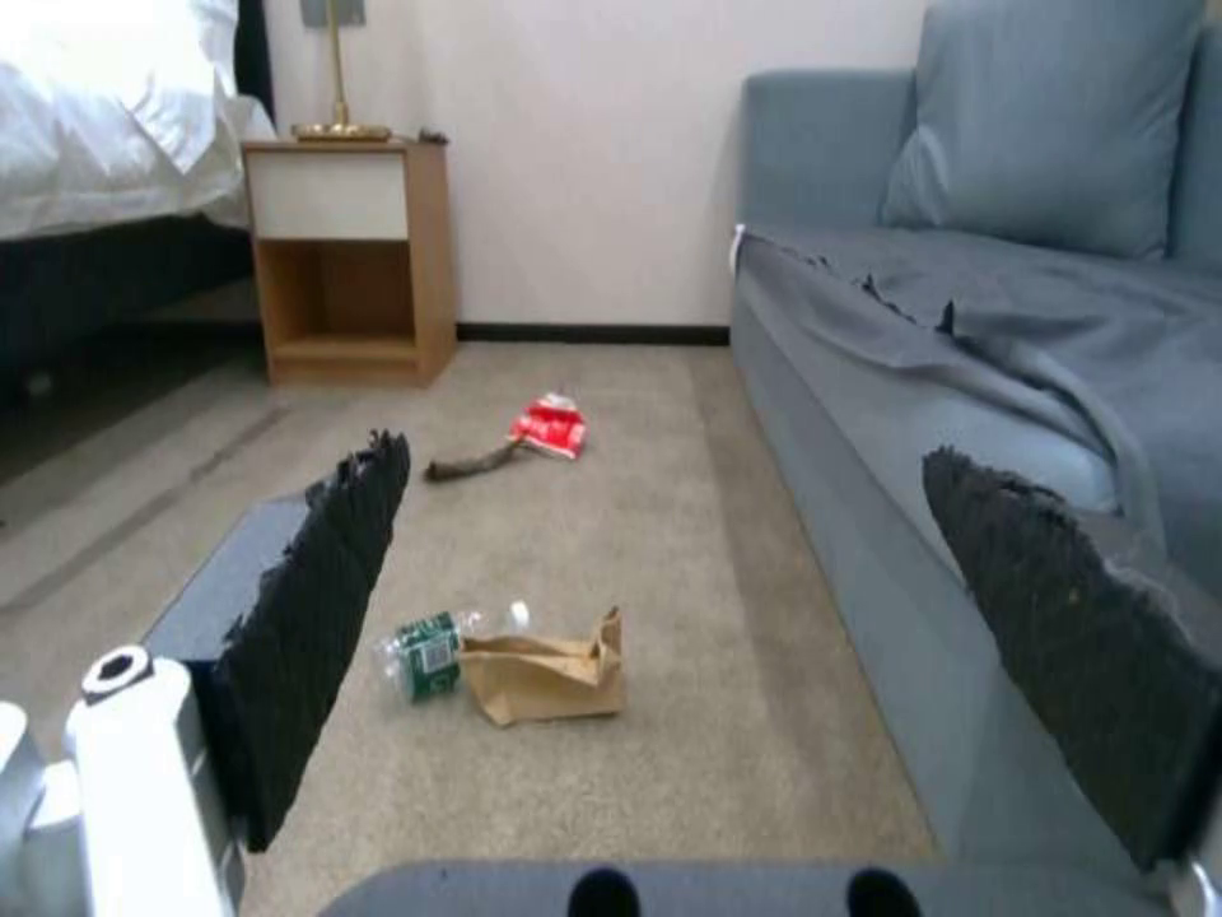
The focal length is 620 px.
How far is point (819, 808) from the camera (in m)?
0.580
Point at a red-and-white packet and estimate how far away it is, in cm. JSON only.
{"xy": [549, 428], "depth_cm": 124.4}
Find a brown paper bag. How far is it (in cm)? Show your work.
Position in the image: (519, 676)
Edge pixels: (471, 690), (620, 660)
Apparent span = √((620 − 471)² + (690 − 660)²) = 152 px
Real span ≈ 16.1 cm
Depth = focal length × real span ÷ apparent span = 620 × 16.1 ÷ 152 = 65.7 cm
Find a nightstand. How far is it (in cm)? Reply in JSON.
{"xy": [350, 218], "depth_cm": 143.5}
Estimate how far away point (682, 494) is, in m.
1.095
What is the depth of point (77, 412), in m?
1.397
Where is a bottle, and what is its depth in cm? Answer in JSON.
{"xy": [418, 657], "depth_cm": 66.6}
